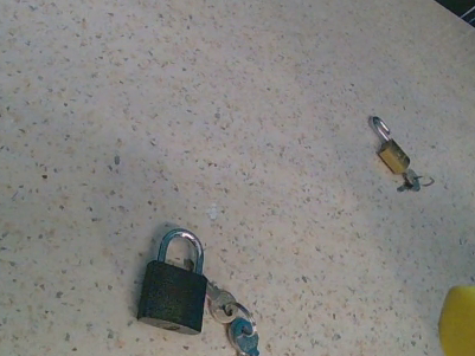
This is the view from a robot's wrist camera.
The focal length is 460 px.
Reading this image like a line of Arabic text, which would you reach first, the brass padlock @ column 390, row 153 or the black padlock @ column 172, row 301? The brass padlock
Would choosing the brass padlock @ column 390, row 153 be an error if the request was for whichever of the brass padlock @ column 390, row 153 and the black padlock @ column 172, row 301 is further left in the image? Yes
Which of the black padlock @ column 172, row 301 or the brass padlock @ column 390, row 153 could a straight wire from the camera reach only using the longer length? The brass padlock
